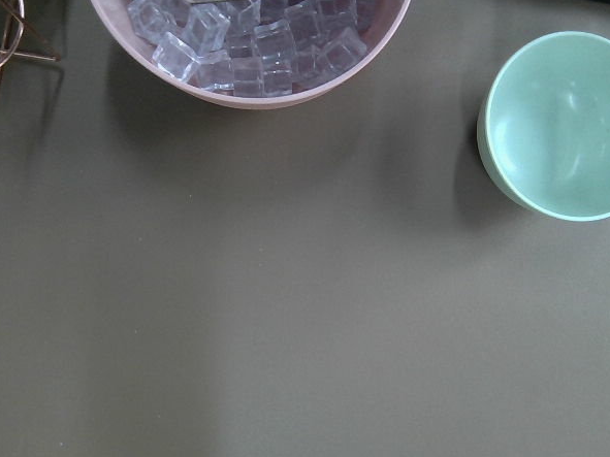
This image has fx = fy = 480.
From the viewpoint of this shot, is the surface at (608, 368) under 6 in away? no
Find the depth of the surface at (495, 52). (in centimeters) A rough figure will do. Depth: 39 cm.
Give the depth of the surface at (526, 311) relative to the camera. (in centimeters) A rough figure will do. Somewhere near 38 cm.
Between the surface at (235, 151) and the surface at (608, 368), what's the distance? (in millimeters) 345 mm
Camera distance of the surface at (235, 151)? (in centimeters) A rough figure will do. The camera is 37 cm from the surface at (235, 151).
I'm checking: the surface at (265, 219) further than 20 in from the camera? no
